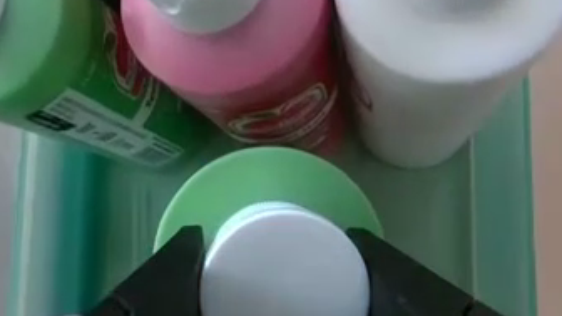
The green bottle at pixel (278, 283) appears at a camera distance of 8 centimeters.
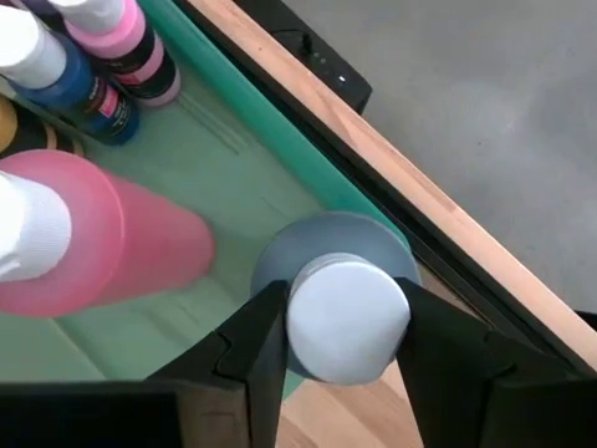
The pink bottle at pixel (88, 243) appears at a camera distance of 11 centimeters.
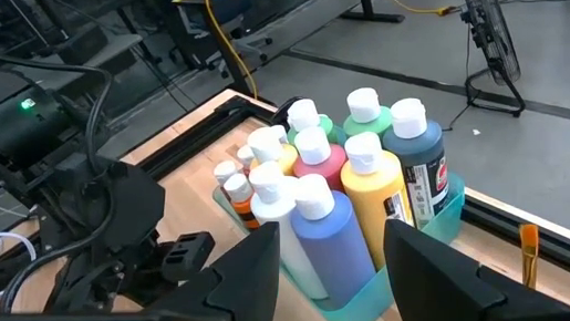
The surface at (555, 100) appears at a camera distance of 162 centimeters.
